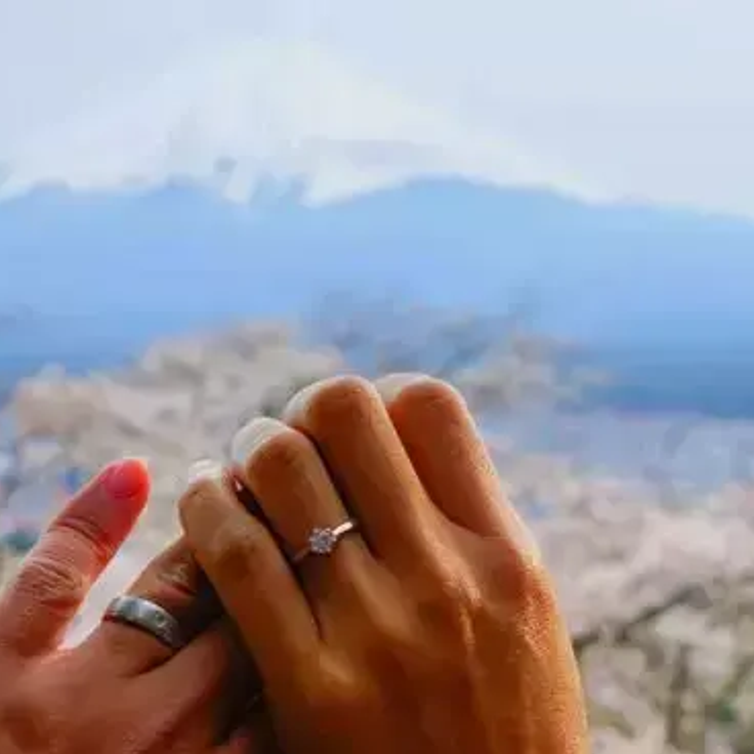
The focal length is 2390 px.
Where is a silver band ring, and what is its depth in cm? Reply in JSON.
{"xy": [146, 619], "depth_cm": 59.8}
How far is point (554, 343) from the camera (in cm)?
72.8
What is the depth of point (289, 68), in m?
0.74
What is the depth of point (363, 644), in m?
0.58
